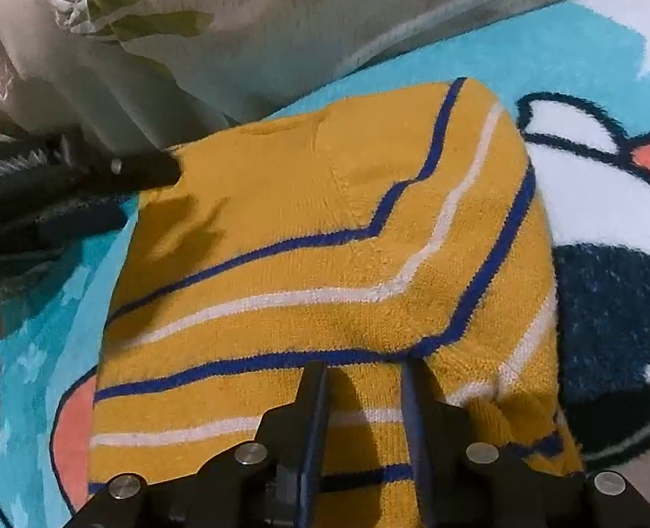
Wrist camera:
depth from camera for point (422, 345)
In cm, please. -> 11.0
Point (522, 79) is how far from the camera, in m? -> 0.190
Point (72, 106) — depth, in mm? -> 323
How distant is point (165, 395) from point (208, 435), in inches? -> 1.1
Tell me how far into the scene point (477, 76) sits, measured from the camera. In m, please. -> 0.208
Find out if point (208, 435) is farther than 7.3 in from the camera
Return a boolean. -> False
